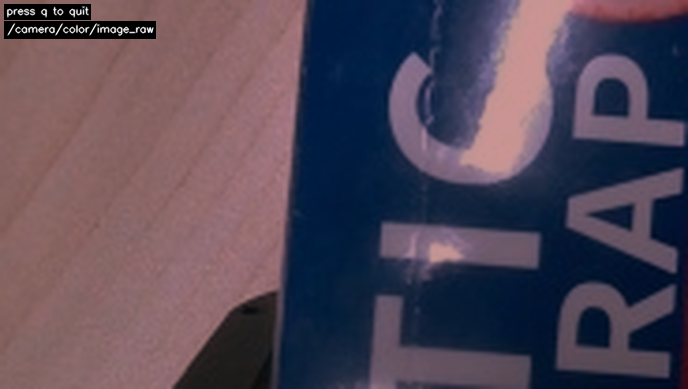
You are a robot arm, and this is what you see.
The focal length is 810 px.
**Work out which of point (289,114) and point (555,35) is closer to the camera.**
point (555,35)

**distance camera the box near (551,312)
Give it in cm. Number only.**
6.7

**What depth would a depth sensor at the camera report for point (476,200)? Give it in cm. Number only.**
7.0

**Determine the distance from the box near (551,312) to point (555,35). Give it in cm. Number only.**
2.4

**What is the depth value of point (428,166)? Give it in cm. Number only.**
7.1

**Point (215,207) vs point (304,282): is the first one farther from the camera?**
yes

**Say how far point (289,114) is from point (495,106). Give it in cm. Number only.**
5.9

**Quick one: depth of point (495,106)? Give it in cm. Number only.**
7.0

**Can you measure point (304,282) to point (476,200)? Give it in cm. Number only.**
1.7

